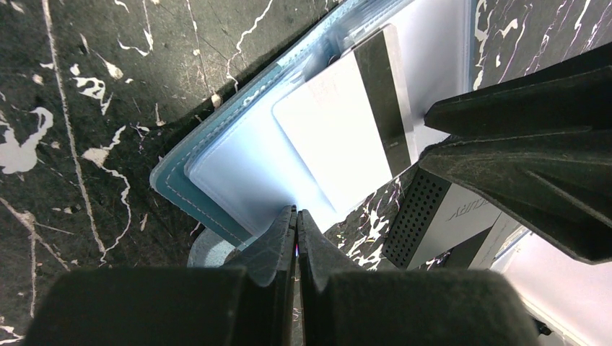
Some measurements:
Not the pixel distance, the real one: how far is point 503,188 from point 494,225? Answer: 245 mm.
Checking: how far is point 477,22 from point 198,148? Answer: 163 mm.
Point 477,22 is how far from the camera? Answer: 167 mm.
Straight-line distance, point 514,200 to point 489,175? Answer: 20 mm.
What's the depth to point 503,188? Answer: 131 mm.
What distance is point 514,200 from the camera at? Answer: 134 mm.
In this picture, how far from the camera is point 198,148? Answer: 102 mm.
